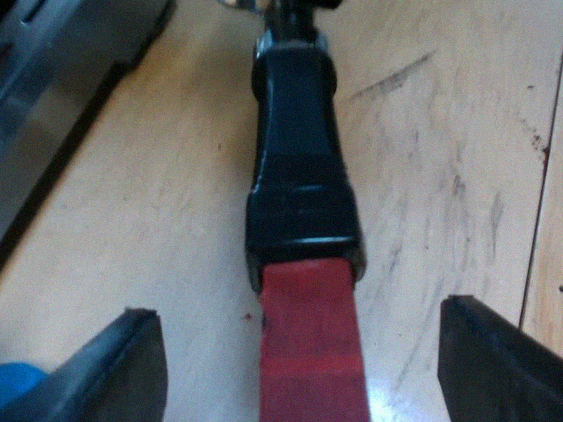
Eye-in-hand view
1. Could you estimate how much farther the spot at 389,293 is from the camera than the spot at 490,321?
Approx. 15.9cm
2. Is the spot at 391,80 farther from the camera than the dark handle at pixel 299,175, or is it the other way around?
The spot at 391,80
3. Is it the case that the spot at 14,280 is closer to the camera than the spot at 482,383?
No
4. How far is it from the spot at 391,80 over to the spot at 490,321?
Approx. 24.8cm
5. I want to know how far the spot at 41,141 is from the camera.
Approx. 25.9cm
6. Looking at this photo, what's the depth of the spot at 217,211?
Approx. 28.4cm
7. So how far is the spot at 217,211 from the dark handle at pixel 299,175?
Approx. 16.1cm
